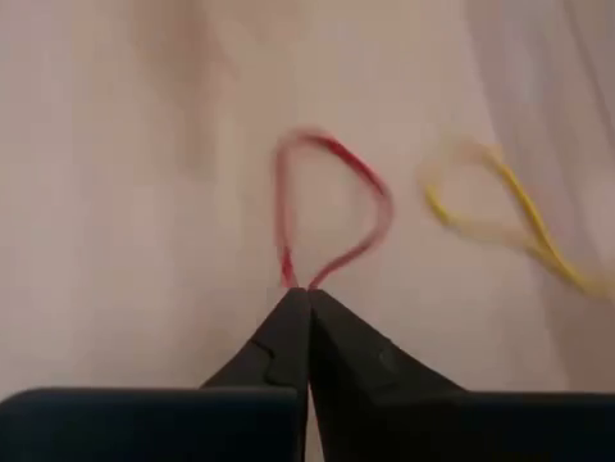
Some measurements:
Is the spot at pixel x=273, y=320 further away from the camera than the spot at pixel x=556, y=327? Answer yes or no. No.
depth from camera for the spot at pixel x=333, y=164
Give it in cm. Around 14.9 cm.
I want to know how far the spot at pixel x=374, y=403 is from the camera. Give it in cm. I'd estimate 5.7 cm.
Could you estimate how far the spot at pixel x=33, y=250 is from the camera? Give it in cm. 12.2 cm.
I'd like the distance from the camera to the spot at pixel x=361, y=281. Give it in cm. It's about 14.0 cm away.
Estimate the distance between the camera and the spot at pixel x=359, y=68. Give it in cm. The camera is 16.3 cm from the spot at pixel x=359, y=68.
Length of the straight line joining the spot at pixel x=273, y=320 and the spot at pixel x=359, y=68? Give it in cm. My estimate is 11.6 cm.
